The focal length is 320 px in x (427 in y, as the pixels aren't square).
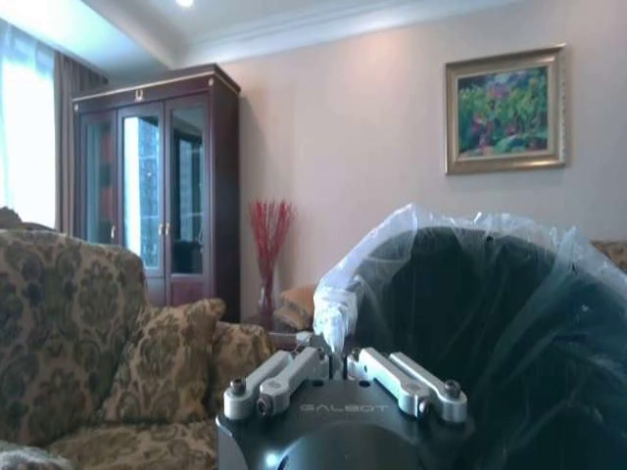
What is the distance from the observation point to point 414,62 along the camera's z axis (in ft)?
8.232

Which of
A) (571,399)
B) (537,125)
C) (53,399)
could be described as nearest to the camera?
(571,399)

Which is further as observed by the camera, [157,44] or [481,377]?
[157,44]

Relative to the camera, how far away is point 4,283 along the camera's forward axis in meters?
1.016

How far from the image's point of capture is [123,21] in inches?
100.34

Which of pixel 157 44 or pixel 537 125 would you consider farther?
pixel 157 44

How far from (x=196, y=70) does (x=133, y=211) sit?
108.0cm

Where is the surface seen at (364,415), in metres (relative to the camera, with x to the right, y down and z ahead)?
(0.019, 0.052, 0.121)

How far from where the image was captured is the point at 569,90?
2215mm

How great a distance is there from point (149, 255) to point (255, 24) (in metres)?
1.777

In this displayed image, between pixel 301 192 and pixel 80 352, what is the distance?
1.836m

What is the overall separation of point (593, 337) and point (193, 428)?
1175mm

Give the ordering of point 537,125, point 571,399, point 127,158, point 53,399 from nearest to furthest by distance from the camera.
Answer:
1. point 571,399
2. point 53,399
3. point 537,125
4. point 127,158

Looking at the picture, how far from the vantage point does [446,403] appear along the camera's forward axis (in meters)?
0.119

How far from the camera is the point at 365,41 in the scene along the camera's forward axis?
263.2 centimetres

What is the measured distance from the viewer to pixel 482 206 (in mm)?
2221

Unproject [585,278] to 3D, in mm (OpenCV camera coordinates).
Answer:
(188, 23, 220)

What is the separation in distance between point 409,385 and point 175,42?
3.550 m

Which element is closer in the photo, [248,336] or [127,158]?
[248,336]

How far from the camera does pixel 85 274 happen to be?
49.96 inches

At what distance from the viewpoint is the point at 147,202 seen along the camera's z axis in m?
2.740

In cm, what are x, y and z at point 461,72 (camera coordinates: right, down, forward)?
(110.0, -92.2, 239.3)

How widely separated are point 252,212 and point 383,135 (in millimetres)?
1161
